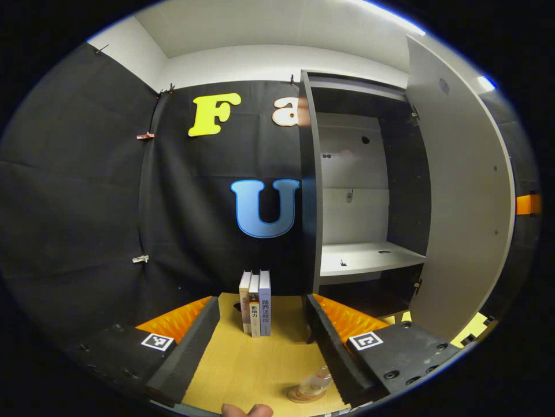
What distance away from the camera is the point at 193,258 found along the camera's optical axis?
0.858 m

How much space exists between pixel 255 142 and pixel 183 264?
823mm

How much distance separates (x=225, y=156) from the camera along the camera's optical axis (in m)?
0.871

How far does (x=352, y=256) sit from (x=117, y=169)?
3.411ft

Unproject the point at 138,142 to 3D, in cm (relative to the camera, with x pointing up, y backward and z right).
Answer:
(40.4, -71.0, -72.1)

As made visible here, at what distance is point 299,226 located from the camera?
88.9 centimetres

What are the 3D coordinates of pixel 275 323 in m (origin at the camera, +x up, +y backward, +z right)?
(-0.527, -0.617, 0.003)

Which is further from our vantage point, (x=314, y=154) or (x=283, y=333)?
(x=283, y=333)

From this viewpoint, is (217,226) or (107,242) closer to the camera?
(107,242)

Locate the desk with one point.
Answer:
(245, 365)

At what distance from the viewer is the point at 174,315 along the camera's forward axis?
9.4cm

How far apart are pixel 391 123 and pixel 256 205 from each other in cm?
76.3

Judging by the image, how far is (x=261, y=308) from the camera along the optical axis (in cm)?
50.7

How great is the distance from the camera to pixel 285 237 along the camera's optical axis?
2.910 ft

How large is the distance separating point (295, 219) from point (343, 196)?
0.281 metres

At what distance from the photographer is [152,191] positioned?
2.612 ft

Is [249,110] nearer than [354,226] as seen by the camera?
No

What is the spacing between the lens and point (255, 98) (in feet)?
2.932

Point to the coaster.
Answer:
(304, 396)

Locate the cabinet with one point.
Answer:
(355, 191)
